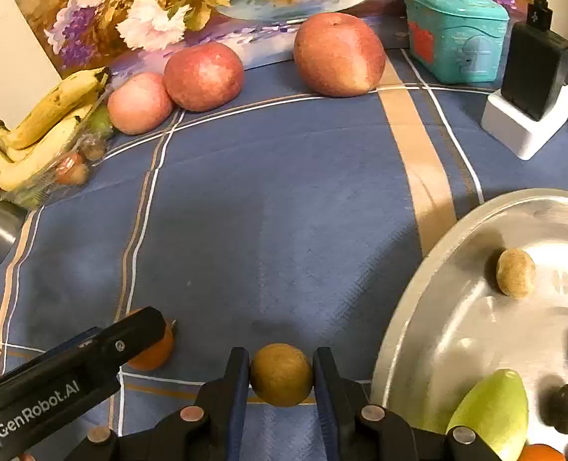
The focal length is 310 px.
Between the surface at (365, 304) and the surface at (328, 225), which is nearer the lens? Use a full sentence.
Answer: Measured from the camera, the closer of the surface at (328, 225) and the surface at (365, 304) is the surface at (365, 304).
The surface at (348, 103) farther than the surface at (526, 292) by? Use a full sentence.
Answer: The offset in depth of the surface at (348, 103) relative to the surface at (526, 292) is 11.4 cm.
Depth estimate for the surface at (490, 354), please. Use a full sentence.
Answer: Relative to the camera, the surface at (490, 354) sits at a depth of 12.0 cm.
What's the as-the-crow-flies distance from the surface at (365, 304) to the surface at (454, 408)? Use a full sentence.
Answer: As the crow flies, the surface at (365, 304) to the surface at (454, 408) is 7.2 cm.
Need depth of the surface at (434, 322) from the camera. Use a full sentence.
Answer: From the viewpoint of this photo, the surface at (434, 322) is 12.5 cm away.
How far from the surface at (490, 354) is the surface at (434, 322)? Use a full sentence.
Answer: The segment joining the surface at (434, 322) and the surface at (490, 354) has a length of 4.0 cm.
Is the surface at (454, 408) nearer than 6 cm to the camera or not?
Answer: nope
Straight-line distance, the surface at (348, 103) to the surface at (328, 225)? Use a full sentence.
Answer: The real-world distance between the surface at (348, 103) and the surface at (328, 225) is approximately 11.9 cm.
